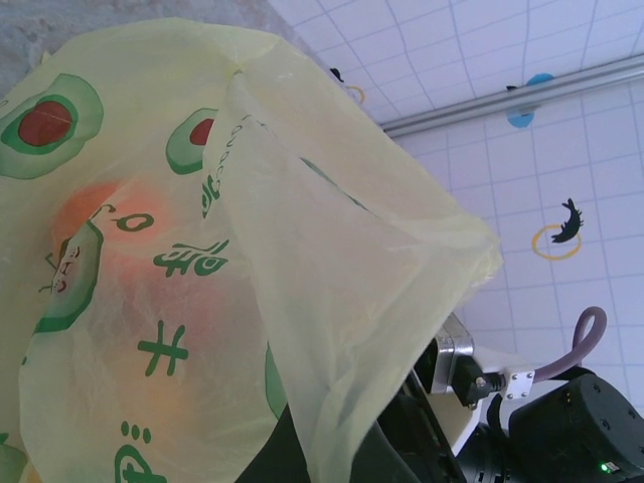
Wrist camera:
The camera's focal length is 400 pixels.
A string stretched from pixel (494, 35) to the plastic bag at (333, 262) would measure 63.9 centimetres.
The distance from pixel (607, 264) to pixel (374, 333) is 77.1 centimetres.
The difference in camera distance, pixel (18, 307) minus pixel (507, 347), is -55.1 centimetres.
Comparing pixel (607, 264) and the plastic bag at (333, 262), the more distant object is pixel (607, 264).
